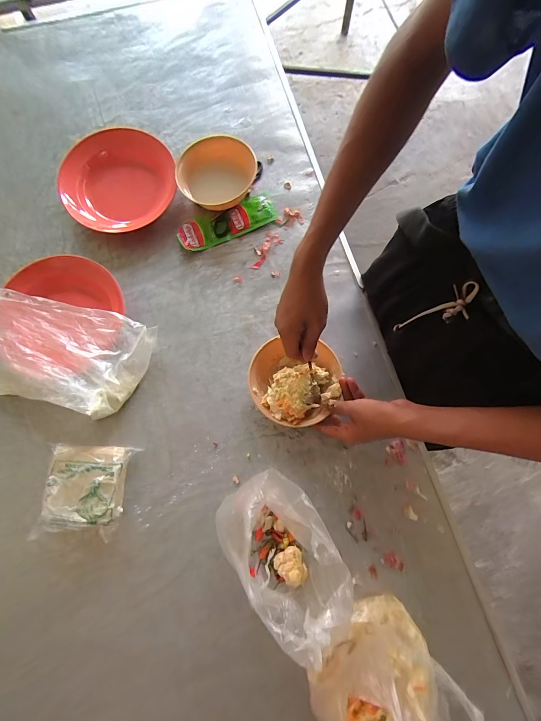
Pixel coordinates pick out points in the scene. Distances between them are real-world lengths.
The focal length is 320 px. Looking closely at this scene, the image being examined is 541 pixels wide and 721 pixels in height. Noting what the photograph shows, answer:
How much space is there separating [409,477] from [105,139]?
783mm

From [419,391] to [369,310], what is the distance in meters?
0.166

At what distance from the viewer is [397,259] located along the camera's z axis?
0.432 meters

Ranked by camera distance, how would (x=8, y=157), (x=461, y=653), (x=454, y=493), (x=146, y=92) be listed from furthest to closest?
(x=454, y=493) → (x=146, y=92) → (x=8, y=157) → (x=461, y=653)

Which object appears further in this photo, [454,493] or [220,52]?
[454,493]

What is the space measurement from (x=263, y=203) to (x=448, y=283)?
390 millimetres

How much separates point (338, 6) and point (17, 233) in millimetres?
2168

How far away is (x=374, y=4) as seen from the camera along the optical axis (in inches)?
66.67

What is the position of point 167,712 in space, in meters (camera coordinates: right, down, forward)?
(-0.141, 0.482, 0.434)

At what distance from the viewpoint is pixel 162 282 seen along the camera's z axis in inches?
22.65

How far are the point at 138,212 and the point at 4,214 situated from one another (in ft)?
0.745

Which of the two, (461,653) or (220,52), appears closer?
(461,653)

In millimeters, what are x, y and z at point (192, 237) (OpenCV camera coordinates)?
(-145, -229, 591)

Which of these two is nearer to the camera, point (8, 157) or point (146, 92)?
point (8, 157)

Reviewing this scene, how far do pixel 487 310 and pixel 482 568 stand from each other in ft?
4.195

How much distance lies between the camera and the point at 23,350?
1.613 feet

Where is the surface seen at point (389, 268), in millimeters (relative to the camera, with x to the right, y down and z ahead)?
(170, -131, 452)

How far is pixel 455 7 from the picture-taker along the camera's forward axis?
229mm

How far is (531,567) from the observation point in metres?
1.176

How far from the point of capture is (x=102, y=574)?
0.474m

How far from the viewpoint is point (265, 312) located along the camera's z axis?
575 mm

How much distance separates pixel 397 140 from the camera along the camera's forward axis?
0.351 m

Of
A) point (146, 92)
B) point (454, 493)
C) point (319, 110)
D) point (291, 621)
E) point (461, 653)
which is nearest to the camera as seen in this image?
point (291, 621)
